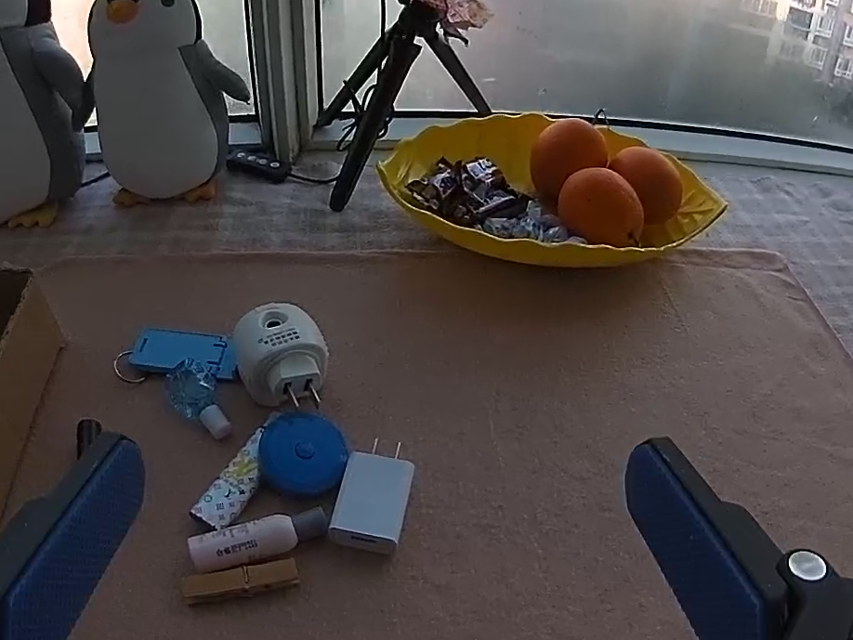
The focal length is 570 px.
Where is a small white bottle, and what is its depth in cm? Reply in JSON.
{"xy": [274, 535], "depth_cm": 25.4}
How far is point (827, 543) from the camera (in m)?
0.238
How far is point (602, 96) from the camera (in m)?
0.592
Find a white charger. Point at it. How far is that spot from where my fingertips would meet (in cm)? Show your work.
Where the fingertips would meet: at (388, 429), depth: about 12.9 cm
White charger: at (367, 518), depth: about 25.8 cm
Ahead = object depth - fingertip depth = 25.8 - 12.9 = 12.9 cm
Right of the fingertips: about -0.9 cm
Down from the fingertips: about 8.2 cm
Distance = sqrt(ahead^2 + right^2 + down^2) = sqrt(12.9^2 + (-0.9)^2 + 8.2^2) = 15.3 cm
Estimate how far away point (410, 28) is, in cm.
43.9
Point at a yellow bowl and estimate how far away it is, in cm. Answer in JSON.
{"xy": [501, 137], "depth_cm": 53.1}
